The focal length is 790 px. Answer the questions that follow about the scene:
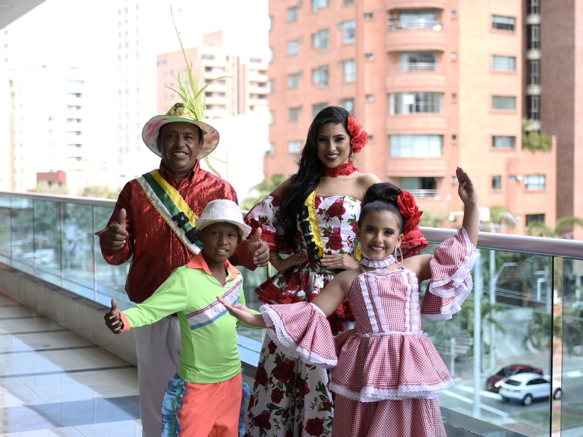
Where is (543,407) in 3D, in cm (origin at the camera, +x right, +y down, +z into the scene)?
(74, 56, 233)

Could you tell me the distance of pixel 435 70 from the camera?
158 ft

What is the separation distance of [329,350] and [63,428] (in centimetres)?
186

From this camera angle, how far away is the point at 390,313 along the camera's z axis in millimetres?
2016

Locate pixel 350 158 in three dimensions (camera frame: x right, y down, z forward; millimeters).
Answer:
(181, -185, 2425)

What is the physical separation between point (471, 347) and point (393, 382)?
244cm

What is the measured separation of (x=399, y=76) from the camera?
159ft

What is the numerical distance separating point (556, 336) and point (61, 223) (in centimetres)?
469

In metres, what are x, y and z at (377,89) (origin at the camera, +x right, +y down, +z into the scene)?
(5.34, -8.06, 49.18)

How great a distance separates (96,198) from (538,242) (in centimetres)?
361

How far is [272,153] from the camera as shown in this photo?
55.1 meters

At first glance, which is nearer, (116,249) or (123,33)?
(116,249)

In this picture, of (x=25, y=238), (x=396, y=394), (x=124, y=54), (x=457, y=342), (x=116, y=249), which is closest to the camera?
(x=396, y=394)

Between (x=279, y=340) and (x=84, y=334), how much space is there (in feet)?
11.6

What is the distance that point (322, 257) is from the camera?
2.34m

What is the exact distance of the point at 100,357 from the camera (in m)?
4.68

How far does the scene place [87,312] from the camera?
5203mm

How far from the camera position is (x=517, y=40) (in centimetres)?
4893

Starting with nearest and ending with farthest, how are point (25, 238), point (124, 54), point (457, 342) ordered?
point (457, 342) < point (25, 238) < point (124, 54)

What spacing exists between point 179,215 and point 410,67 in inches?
1875

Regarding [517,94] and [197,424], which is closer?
[197,424]

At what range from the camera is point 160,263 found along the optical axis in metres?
2.39

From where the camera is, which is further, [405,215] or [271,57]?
[271,57]
